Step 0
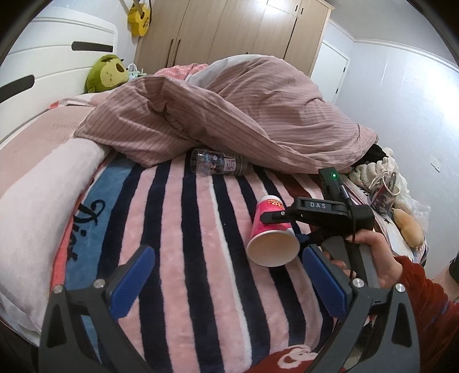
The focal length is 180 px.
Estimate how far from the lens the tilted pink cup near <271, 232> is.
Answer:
Roughly 0.237 m.
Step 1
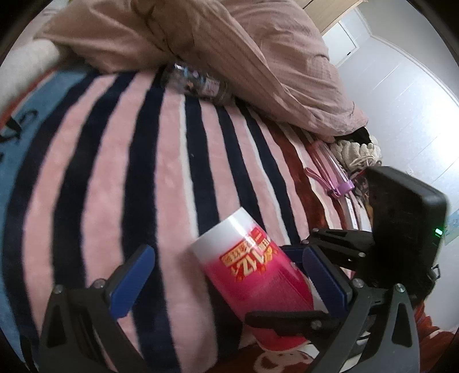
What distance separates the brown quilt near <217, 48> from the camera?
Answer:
Roughly 0.239 m.
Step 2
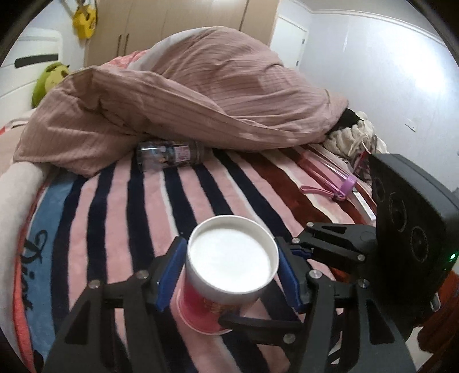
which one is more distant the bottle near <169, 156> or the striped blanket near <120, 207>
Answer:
The bottle.
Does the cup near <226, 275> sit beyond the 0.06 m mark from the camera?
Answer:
Yep.
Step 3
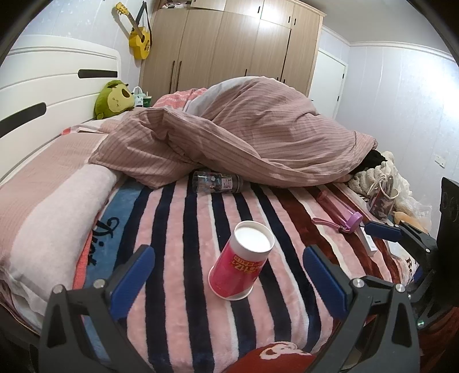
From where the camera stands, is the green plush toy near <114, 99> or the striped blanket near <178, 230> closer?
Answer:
The striped blanket.
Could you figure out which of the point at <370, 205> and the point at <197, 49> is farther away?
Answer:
The point at <197, 49>.
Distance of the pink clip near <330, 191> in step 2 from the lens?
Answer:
Roughly 0.402 m.
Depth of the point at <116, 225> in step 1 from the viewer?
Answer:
Roughly 0.124 m.
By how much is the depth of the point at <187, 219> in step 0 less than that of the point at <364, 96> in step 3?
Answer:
1.569 m.
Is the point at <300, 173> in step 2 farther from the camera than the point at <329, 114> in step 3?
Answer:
Nope.
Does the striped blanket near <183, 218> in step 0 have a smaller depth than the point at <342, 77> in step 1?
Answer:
Yep.
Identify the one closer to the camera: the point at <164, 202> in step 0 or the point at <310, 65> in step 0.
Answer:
The point at <164, 202> in step 0.
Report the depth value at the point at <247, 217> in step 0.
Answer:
Roughly 0.357 m.
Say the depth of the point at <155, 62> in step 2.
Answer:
Roughly 0.365 m.
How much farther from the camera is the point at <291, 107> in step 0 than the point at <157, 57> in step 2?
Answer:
0.108 m.
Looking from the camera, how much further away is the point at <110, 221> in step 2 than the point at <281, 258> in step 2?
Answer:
Roughly 0.125 m.
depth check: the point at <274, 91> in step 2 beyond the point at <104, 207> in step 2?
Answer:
Yep.
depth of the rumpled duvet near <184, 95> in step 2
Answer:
Roughly 0.287 m.
